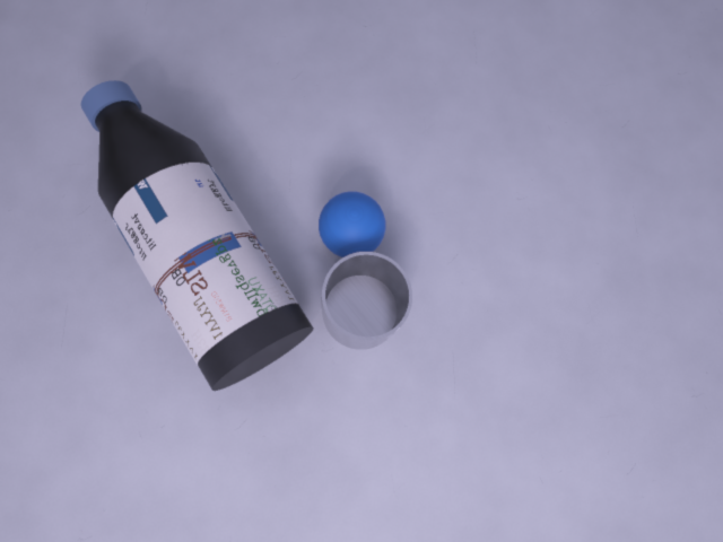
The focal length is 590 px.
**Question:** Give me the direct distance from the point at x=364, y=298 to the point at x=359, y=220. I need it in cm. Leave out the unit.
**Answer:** 5

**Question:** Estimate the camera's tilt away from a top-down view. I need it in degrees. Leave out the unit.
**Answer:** 16

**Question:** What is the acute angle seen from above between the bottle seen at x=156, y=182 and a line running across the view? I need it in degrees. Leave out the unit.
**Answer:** 57

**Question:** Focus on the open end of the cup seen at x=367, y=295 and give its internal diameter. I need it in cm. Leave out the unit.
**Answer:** 4

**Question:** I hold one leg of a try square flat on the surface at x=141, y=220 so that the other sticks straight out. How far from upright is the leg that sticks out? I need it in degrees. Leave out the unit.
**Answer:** 33

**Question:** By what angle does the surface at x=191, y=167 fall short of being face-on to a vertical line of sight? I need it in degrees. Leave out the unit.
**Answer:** 39

